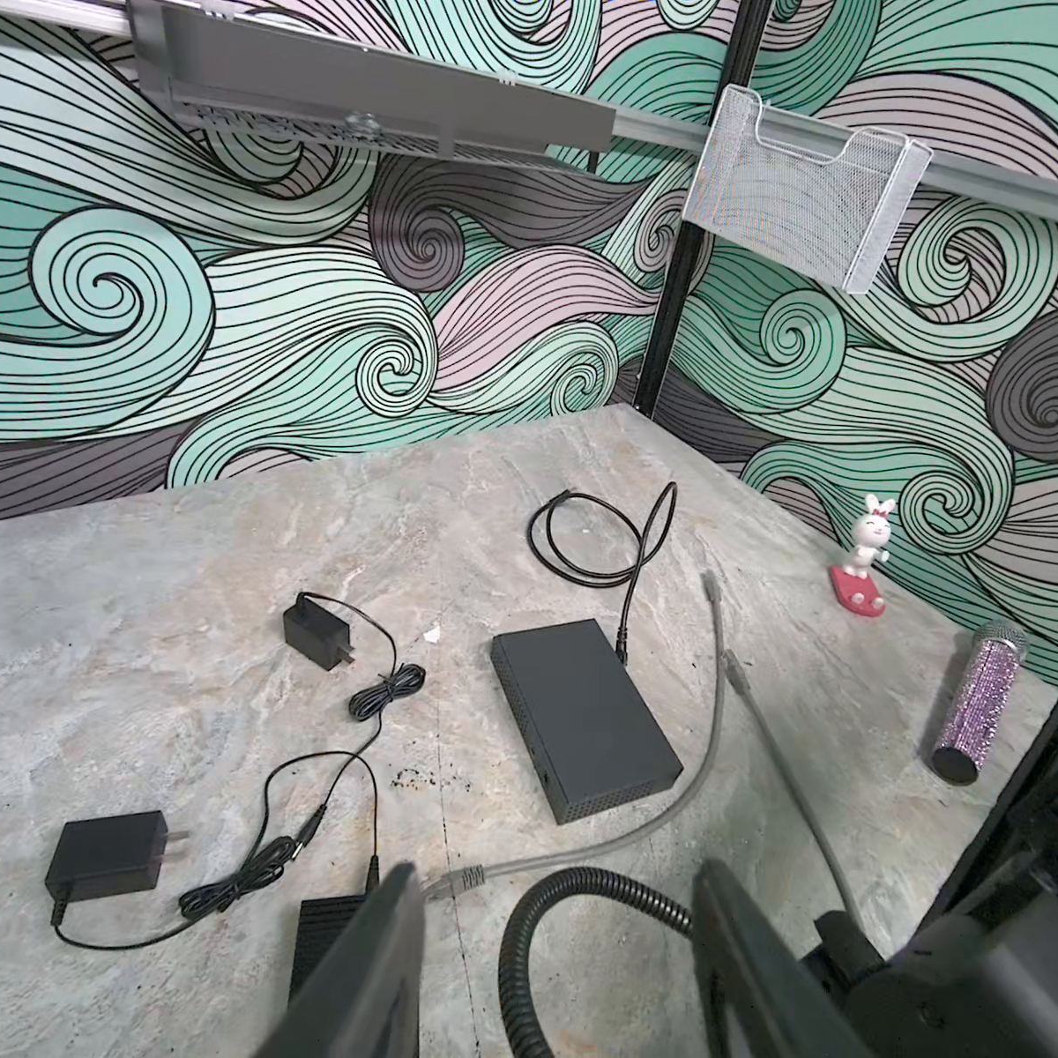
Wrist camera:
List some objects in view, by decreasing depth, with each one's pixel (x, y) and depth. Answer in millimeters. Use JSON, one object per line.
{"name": "white wire mesh basket", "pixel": [824, 202], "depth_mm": 710}
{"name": "white bunny figurine", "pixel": [869, 535], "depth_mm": 697}
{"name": "purple glitter tumbler", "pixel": [962, 748], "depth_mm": 514}
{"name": "black power adapter", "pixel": [309, 628], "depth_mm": 481}
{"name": "black rectangular box", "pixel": [594, 745], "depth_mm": 454}
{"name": "black cable", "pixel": [263, 865], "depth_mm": 357}
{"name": "black power adapter", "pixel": [92, 859], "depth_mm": 335}

